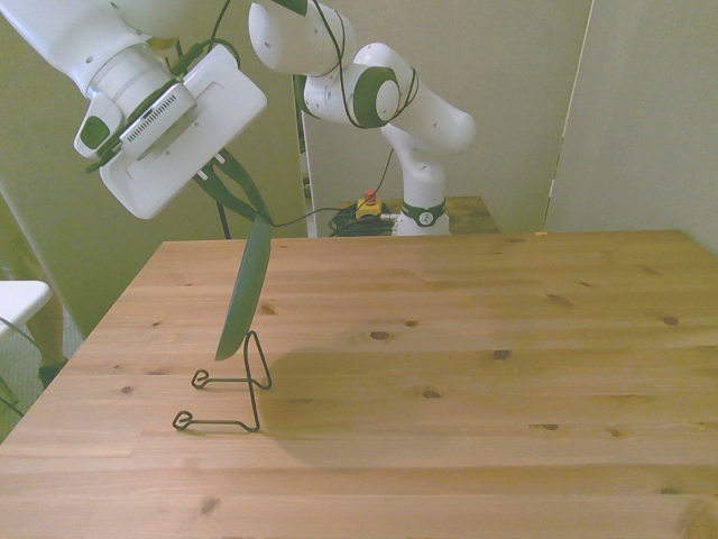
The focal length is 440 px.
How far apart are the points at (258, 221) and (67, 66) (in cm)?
23.9
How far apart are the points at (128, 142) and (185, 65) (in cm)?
10.3
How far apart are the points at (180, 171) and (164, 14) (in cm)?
16.6
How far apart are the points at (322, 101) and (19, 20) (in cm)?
47.1
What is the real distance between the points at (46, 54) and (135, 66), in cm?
8.6
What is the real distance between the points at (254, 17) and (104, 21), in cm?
24.2
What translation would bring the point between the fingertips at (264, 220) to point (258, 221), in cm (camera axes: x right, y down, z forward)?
-0.4, 0.3, -1.1
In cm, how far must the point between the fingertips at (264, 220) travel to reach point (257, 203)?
2.5
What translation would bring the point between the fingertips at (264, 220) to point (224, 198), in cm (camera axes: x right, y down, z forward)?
-4.0, -2.3, -2.4
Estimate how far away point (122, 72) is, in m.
0.434
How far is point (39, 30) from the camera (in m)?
0.418
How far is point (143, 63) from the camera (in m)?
0.444
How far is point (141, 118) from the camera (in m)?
0.460
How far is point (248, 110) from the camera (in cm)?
48.4
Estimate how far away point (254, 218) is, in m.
0.522
